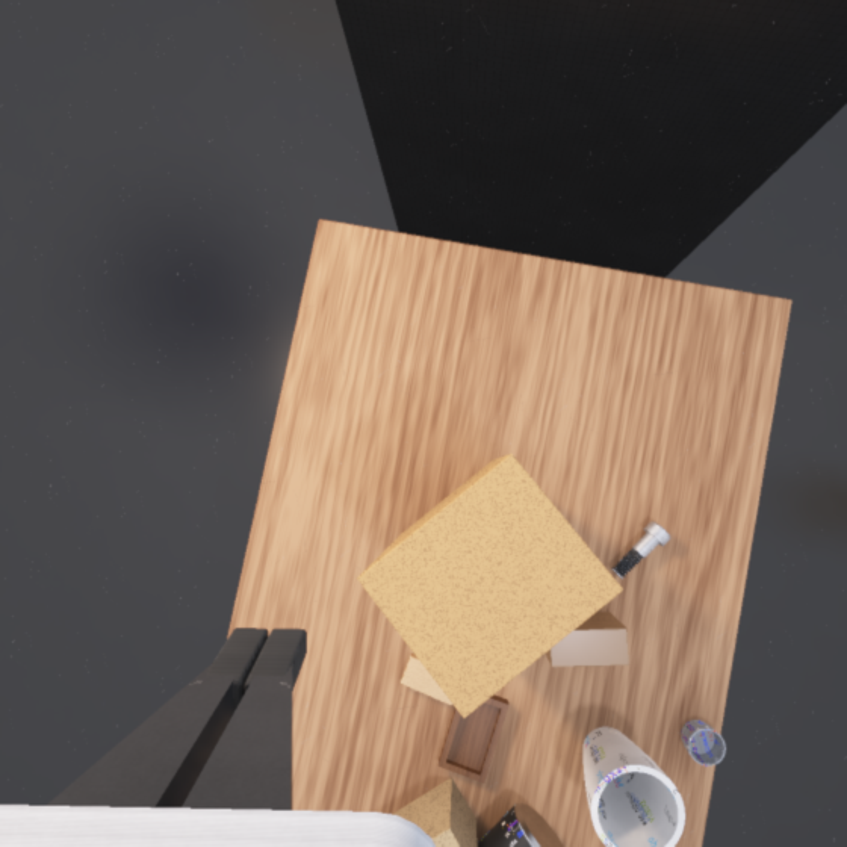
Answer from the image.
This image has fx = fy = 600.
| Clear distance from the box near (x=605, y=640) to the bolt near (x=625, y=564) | 1.4 in |
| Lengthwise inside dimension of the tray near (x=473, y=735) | 2.7 in |
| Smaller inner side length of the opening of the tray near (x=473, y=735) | 1.4 in |
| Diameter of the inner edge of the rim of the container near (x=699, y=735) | 1.2 in |
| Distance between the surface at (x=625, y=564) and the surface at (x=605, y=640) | 3.3 in |
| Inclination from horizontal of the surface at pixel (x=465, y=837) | 89 degrees |
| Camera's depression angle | 84 degrees |
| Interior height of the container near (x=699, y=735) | 0.8 in |
